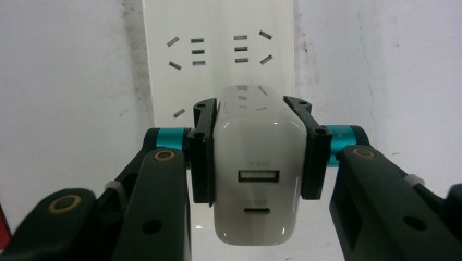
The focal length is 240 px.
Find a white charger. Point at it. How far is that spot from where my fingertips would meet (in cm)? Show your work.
Where the fingertips would meet: pixel (249, 144), depth ≈ 11.2 cm
White charger: pixel (260, 129), depth ≈ 7.9 cm
Forward = object depth - fingertip depth = 7.9 - 11.2 = -3.3 cm
Right of the fingertips ≈ 0.1 cm
Down from the fingertips ≈ -0.7 cm
Straight-line distance = sqrt(forward^2 + right^2 + down^2) = sqrt((-3.3)^2 + 0.1^2 + (-0.7)^2) = 3.4 cm
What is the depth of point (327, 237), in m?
0.184
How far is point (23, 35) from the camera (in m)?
0.171
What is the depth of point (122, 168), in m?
0.183
